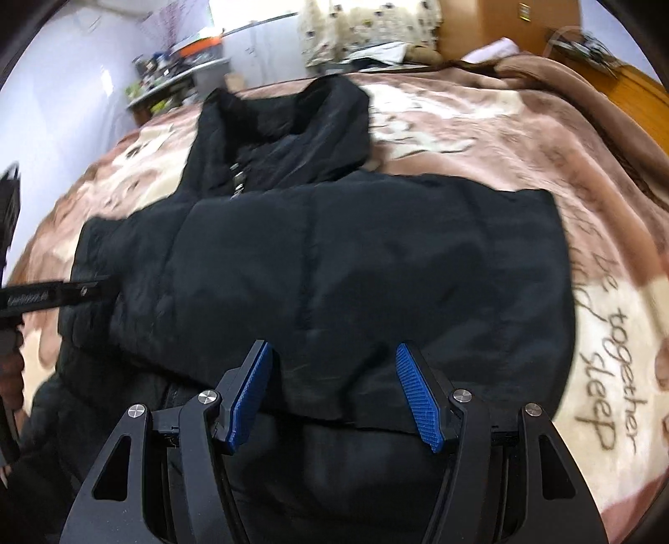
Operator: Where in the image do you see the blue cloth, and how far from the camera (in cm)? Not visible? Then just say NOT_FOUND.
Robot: NOT_FOUND
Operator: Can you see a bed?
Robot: Yes.
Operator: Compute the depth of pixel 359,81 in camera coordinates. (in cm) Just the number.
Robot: 64.3
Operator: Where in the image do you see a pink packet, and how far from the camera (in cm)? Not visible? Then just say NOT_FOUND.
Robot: NOT_FOUND
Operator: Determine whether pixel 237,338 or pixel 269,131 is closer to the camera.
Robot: pixel 237,338
